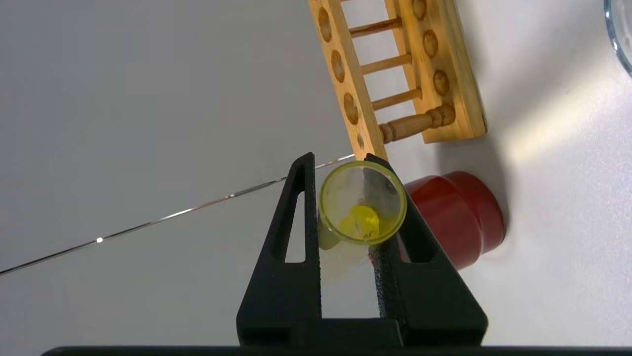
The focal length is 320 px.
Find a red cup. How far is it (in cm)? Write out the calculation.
Pixel: (453, 198)
Edges: (439, 176), (486, 251)
Apparent size = √((486 − 439)² + (251 − 176)²) = 89 px
Physical size ≈ 6.7 cm
Depth = focal length × physical size ÷ apparent size = 320 × 6.7 ÷ 89 = 24.1 cm
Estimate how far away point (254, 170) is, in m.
0.413
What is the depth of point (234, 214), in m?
0.411
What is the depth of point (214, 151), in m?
0.400
